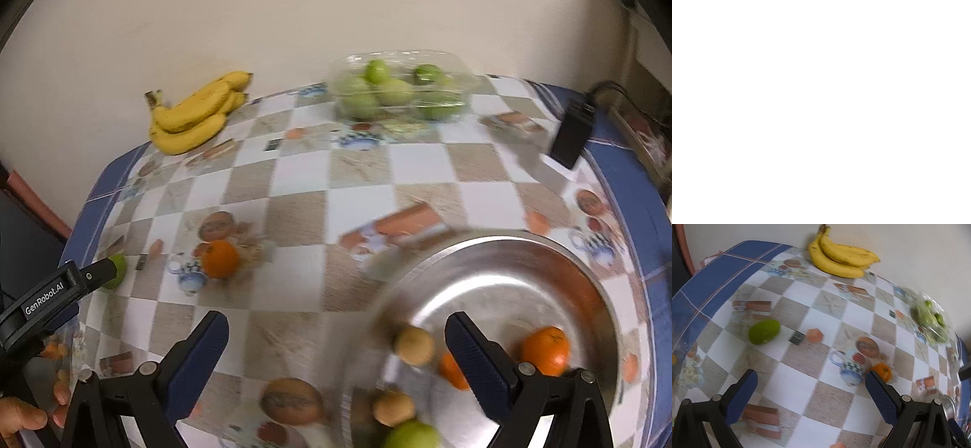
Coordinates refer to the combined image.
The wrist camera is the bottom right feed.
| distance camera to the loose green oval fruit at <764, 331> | 19 centimetres |
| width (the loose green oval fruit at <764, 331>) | 3 centimetres |
